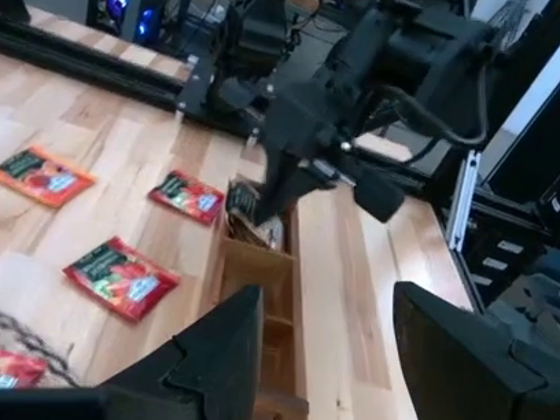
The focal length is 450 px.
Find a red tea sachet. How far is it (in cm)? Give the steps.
Pixel: (118, 277)
Edges: (87, 255), (159, 301)
Apparent size = sqrt((159 - 87)^2 + (301 - 255)^2) = 85 px
Physical size: about 7.5 cm
Depth = focal length * physical size / apparent size = 450 * 7.5 / 85 = 39.7 cm
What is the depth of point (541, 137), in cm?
260.9
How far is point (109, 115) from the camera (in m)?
0.569
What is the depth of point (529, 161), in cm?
268.2
